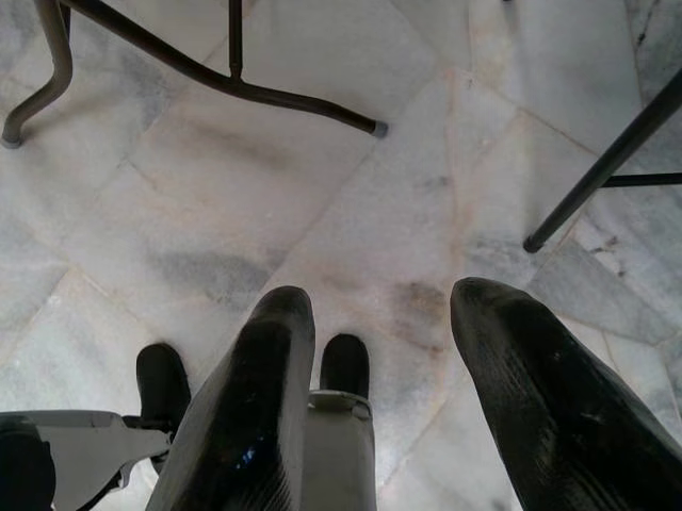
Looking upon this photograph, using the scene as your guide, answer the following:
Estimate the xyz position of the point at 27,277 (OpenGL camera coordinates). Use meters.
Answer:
(-0.507, -0.037, -0.692)

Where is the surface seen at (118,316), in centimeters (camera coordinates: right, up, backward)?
(-34.8, -9.8, -67.2)

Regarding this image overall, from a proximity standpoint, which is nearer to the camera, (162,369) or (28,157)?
(162,369)

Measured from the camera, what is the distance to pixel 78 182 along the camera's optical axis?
0.71 meters

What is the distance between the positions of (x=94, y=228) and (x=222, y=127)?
0.868 ft

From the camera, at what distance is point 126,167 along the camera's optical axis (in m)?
0.71

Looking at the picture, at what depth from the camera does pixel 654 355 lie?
62.5 centimetres

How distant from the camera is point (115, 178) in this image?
706mm

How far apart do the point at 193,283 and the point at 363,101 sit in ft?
1.30

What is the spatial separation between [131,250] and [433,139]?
0.51 metres

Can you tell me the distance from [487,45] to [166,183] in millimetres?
569

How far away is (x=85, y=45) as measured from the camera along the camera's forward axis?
744mm

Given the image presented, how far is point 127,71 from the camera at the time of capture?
73.0cm

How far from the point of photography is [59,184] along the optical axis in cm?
71.1

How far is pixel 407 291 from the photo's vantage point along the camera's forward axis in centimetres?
65.2

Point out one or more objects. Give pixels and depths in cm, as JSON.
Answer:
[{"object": "floor tiles", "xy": [320, 193], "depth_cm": 68.0}]
